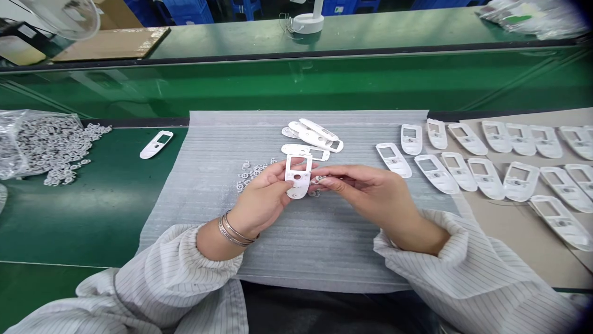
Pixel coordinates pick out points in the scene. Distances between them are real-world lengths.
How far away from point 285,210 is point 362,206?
0.422ft

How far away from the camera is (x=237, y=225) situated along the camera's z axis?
0.16 m

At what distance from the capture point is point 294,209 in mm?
254

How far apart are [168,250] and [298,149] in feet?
0.89

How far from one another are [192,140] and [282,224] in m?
0.30

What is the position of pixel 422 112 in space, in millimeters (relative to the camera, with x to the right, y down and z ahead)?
(266, -157, 354)

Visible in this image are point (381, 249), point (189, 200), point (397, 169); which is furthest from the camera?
point (397, 169)

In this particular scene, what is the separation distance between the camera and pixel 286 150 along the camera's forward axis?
0.967 ft

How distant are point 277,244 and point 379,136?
332 millimetres

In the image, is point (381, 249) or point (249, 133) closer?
point (381, 249)

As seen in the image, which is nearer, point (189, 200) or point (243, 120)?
point (189, 200)

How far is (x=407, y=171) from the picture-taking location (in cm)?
29.5

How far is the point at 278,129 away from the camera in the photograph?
0.32 metres

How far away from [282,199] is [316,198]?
76 mm

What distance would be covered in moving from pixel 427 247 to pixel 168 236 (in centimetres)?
28.8

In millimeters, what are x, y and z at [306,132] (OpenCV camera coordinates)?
(17, -88, 284)

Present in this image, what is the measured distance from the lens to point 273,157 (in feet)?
0.96

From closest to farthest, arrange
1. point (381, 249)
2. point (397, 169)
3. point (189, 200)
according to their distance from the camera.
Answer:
1. point (381, 249)
2. point (189, 200)
3. point (397, 169)

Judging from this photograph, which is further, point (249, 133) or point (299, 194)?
point (249, 133)

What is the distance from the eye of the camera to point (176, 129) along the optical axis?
301 mm

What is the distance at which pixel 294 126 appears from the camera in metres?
0.30

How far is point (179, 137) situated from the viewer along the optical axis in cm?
29.4

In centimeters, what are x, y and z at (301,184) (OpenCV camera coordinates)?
(0.6, 3.5, 22.7)
